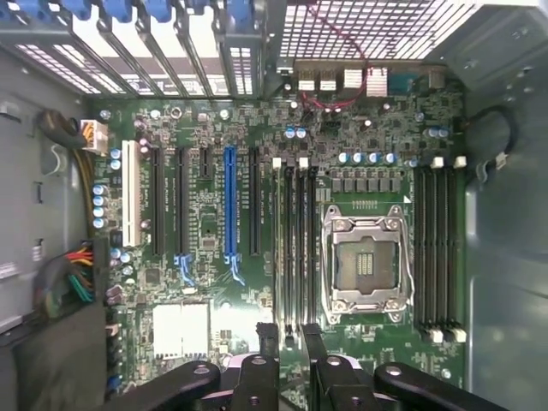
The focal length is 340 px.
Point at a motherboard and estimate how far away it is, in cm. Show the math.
Position in the image: (286, 211)
Edges: (111, 258), (463, 241)
Size in pixels = sqrt((463 - 111)^2 + (258 - 241)^2) = 352 px
True size ≈ 30.7 cm
Depth = focal length * true size / size in pixels = 340 * 30.7 / 352 = 29.7 cm
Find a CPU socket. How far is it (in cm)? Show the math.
Position in the image: (366, 271)
Edges: (365, 216), (368, 312)
Size in pixels = sqrt((368 - 365)^2 + (312 - 216)^2) = 96 px
True size ≈ 8.4 cm
Depth = focal length * true size / size in pixels = 340 * 8.4 / 96 = 29.8 cm
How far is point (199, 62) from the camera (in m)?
0.220
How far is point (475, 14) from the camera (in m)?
0.195
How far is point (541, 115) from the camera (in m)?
0.221
